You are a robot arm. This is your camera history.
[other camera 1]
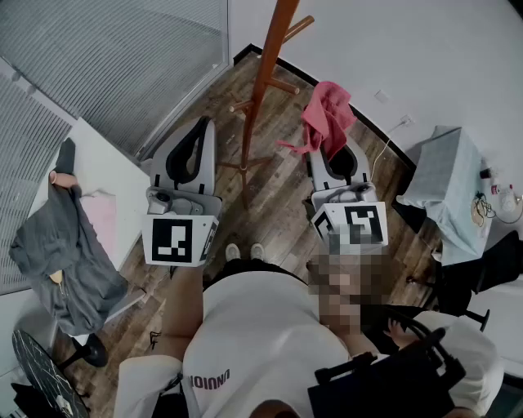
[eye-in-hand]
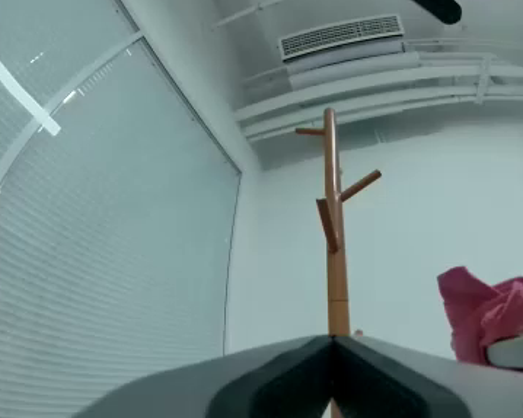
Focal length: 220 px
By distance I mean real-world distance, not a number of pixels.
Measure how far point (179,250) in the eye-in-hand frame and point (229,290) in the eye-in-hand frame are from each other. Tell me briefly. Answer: It comes to 34.2 cm.
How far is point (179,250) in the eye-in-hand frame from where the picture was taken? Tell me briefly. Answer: Estimated at 89.1 cm.
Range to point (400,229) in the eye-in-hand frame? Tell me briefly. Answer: Roughly 101.0 cm from the viewpoint.
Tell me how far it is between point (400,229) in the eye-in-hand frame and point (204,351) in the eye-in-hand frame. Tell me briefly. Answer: Best guess: 112.6 cm.
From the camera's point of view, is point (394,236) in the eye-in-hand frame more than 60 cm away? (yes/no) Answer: yes
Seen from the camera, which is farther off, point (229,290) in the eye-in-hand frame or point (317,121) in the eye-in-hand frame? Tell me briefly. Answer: That's point (317,121) in the eye-in-hand frame.
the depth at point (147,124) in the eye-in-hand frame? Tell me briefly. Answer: Depth: 84.4 cm.
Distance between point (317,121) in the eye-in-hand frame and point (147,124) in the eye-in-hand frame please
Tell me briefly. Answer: Looks like 101.8 cm.
